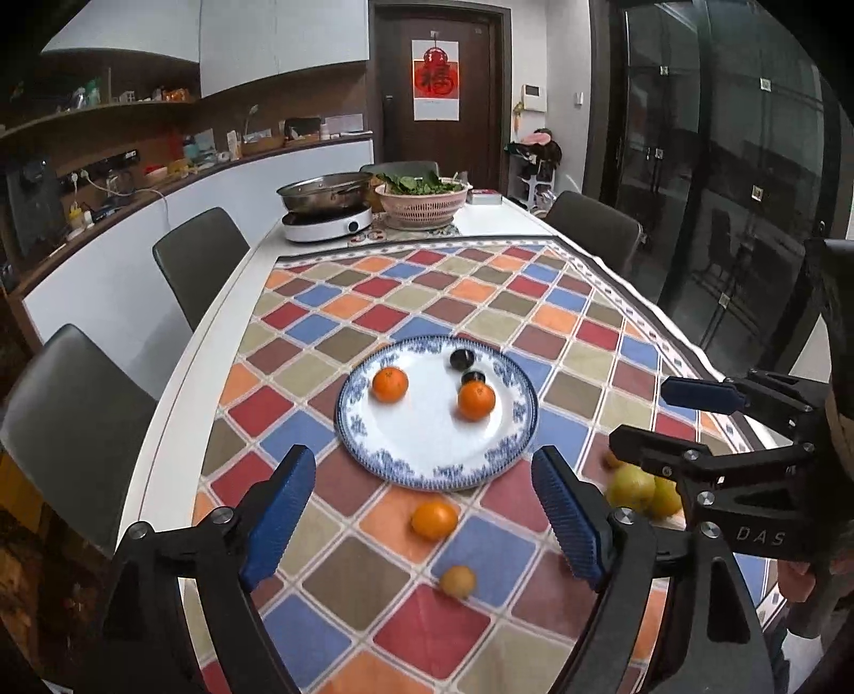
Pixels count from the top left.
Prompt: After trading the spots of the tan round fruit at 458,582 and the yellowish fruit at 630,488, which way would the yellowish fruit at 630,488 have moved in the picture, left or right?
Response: left

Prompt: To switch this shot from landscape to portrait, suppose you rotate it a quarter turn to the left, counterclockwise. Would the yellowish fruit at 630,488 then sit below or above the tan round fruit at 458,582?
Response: above

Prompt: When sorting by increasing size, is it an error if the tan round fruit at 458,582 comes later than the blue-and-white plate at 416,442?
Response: yes

